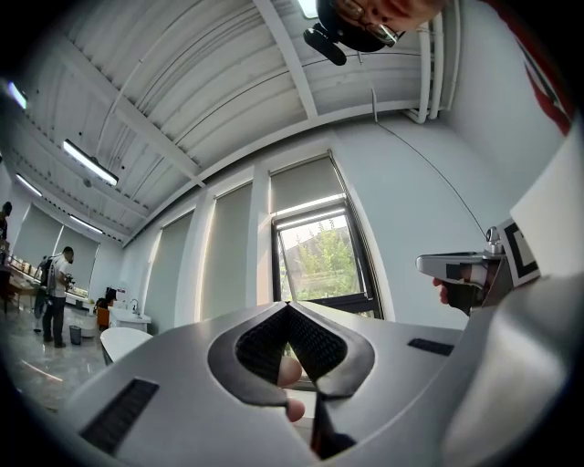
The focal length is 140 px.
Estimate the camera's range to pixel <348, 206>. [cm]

Around 110.3 cm

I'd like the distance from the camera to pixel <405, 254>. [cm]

Around 60.5 cm

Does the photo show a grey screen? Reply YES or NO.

YES

